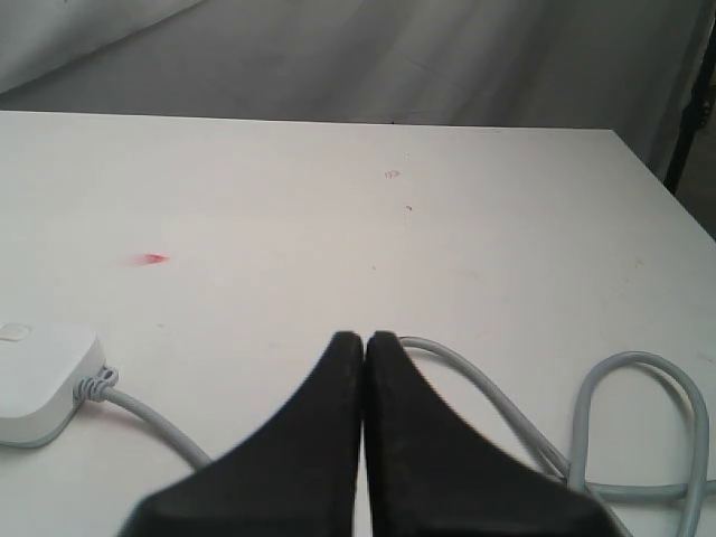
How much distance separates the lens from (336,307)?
15.57 inches

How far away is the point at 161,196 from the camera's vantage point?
1.690ft

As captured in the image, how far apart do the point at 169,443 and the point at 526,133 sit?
54.1 cm

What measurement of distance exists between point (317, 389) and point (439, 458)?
27 millimetres

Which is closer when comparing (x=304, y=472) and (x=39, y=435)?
(x=304, y=472)

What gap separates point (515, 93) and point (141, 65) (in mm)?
620

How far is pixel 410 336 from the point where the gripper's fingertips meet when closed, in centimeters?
25.7

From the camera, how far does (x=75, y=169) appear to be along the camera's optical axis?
551mm

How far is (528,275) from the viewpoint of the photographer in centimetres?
43.6

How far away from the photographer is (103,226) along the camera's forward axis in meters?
0.47

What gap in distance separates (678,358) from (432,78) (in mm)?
667

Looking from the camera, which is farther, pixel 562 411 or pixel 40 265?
pixel 40 265

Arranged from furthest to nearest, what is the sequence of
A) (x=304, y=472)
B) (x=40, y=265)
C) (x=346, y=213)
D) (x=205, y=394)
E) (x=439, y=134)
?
(x=439, y=134) → (x=346, y=213) → (x=40, y=265) → (x=205, y=394) → (x=304, y=472)

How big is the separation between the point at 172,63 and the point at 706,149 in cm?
90.3

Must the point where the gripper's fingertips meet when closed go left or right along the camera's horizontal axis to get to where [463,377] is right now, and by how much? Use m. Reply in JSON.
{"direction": "right", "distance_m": 0.065}

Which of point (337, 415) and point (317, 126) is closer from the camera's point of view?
point (337, 415)

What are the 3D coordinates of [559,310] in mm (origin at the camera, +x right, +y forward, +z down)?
(148, 403, 47)

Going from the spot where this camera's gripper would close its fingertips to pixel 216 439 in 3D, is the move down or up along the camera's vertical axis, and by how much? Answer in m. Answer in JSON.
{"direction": "down", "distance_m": 0.071}

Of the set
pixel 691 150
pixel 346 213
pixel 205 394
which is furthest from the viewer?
pixel 691 150

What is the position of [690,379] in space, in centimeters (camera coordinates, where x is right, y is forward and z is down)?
(20.3, 33.9, 8.2)

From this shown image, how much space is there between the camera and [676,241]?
0.49 m

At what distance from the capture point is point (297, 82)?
92.3 cm

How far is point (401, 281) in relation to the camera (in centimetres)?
42.3

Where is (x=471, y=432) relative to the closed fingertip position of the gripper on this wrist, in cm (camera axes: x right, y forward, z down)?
(1.4, -4.3, -0.8)

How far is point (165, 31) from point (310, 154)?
43.5cm

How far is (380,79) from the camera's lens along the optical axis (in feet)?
3.03

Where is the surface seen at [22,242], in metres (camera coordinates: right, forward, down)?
(-0.267, 0.445, -0.003)
